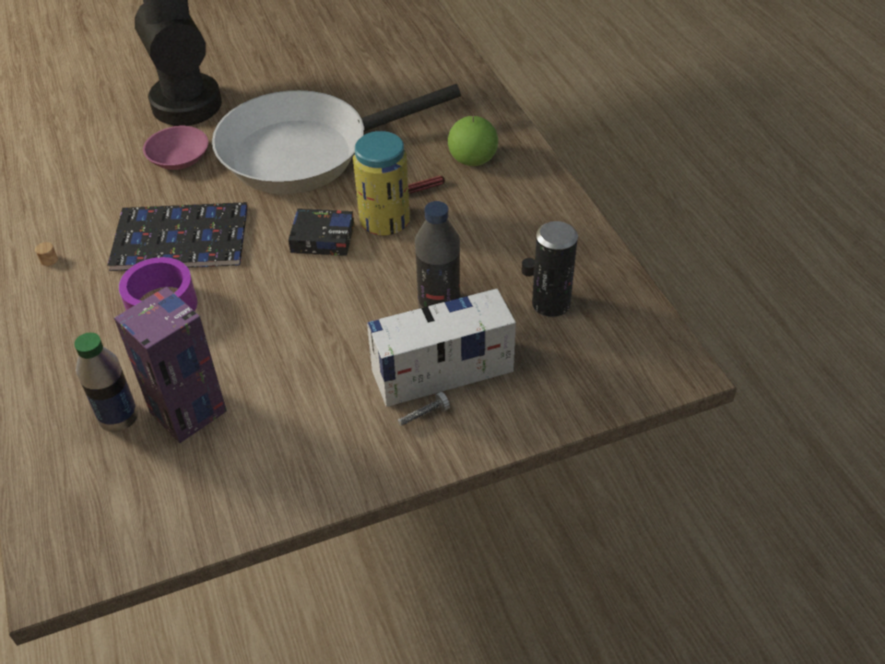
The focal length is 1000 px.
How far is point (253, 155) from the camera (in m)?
1.62
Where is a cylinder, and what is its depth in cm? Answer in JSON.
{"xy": [46, 254], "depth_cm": 143.6}
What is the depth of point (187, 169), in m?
1.60
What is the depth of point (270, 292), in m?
1.41
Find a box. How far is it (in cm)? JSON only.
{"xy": [442, 347], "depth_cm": 121.7}
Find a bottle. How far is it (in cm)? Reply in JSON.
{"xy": [104, 384], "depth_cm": 118.1}
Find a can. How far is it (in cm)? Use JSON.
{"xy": [554, 268], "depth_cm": 129.3}
